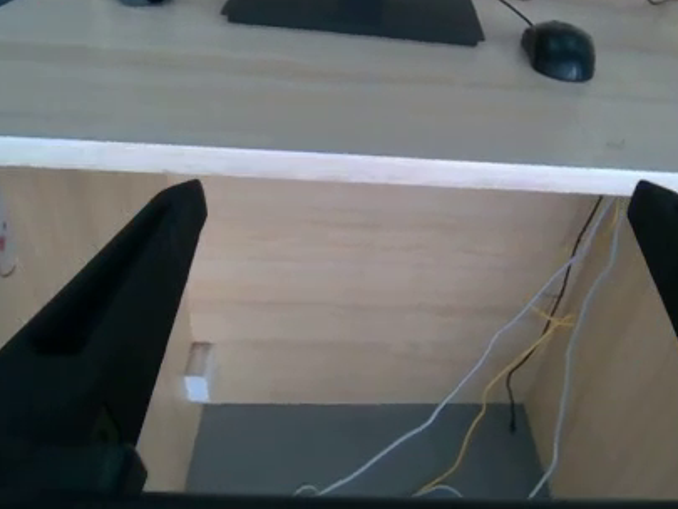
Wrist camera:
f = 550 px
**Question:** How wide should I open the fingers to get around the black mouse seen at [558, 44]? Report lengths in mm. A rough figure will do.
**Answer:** About 55 mm.

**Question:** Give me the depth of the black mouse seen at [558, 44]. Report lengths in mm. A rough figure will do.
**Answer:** About 439 mm.

